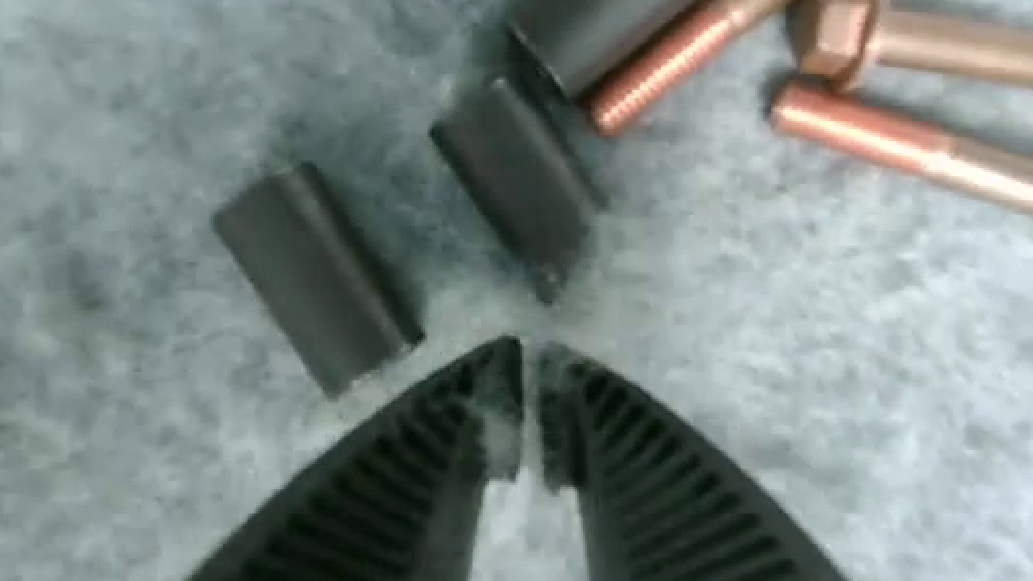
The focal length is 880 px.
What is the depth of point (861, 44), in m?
0.150
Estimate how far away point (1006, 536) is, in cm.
15.5
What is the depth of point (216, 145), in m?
0.146
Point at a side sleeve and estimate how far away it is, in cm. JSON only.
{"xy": [315, 276], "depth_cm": 13.5}
